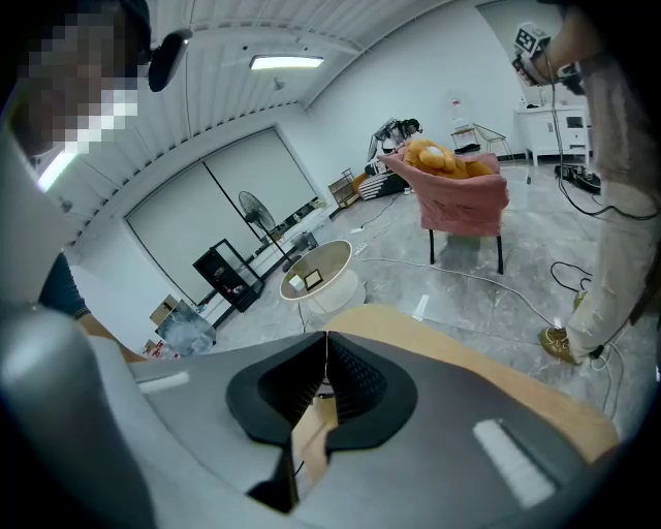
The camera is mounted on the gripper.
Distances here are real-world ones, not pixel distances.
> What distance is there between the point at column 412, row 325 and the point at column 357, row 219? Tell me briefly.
~2.48 m
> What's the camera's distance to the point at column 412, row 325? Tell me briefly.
Approximately 0.43 m.
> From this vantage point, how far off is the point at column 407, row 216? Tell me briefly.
It's about 1.90 m away.
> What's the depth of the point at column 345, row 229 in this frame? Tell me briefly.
The point at column 345, row 229 sits about 2.64 m away.
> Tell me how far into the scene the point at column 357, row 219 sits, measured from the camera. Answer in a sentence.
The camera is 2.72 m from the point at column 357, row 219.
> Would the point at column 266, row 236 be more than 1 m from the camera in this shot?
yes
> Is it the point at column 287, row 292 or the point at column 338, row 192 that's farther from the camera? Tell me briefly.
I'd go with the point at column 338, row 192.
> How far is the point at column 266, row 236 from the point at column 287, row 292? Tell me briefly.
2.47 m or so.
